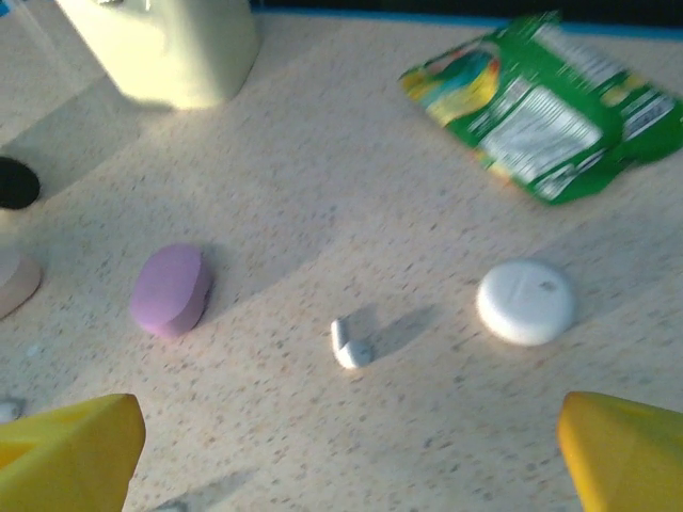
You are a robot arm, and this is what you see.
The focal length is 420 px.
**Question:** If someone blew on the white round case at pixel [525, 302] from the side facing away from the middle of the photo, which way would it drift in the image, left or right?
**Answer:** left

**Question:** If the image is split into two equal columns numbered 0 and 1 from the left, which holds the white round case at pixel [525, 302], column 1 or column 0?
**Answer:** column 1

